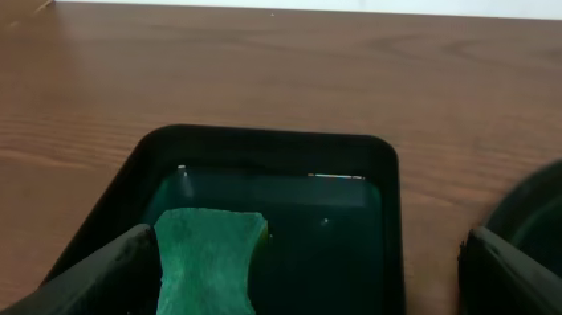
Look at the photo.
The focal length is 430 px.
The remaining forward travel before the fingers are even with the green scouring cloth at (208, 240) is 0.120m.
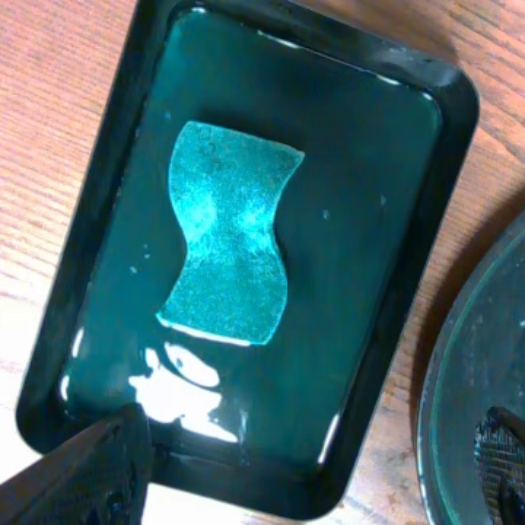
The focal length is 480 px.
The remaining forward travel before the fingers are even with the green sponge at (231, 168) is 0.187m.
